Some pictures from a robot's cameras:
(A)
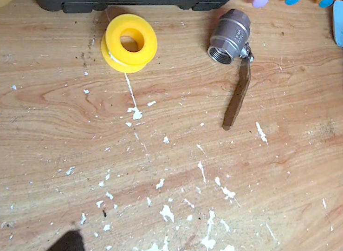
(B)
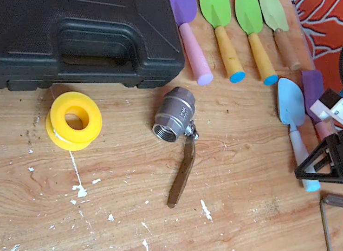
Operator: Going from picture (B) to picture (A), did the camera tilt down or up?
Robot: down
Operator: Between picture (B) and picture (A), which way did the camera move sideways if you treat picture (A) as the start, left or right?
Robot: right
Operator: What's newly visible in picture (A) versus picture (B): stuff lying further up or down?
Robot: down
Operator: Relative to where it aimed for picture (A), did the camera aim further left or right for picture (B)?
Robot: right
